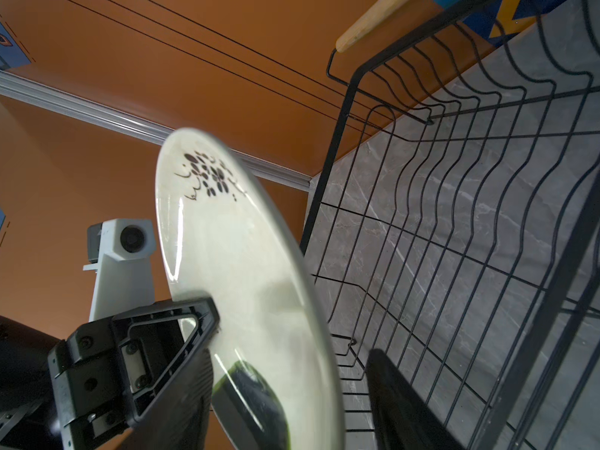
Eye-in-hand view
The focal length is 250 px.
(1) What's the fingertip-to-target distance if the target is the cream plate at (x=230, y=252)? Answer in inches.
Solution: 1.8in
